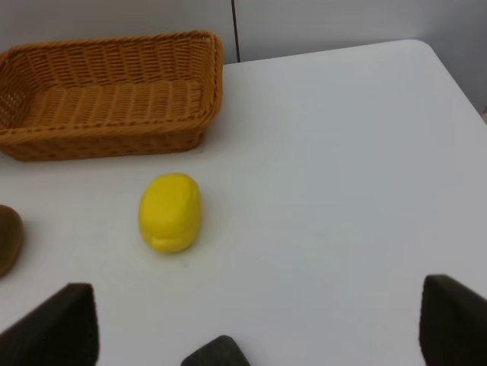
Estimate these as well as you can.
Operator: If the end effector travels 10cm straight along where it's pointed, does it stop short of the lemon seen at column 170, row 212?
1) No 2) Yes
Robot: 2
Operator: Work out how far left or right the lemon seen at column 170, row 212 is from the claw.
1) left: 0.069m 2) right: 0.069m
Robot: 1
